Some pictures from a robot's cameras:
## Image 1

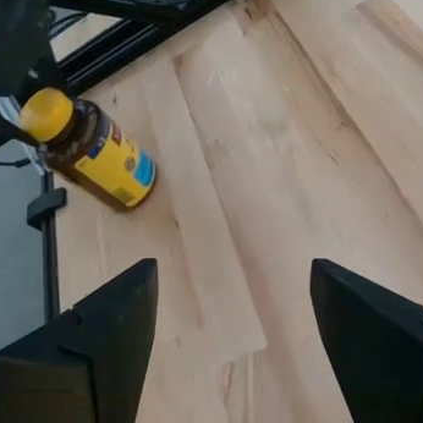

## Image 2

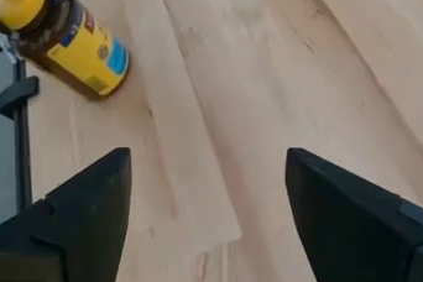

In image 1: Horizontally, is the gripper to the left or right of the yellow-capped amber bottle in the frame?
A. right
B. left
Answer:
A.
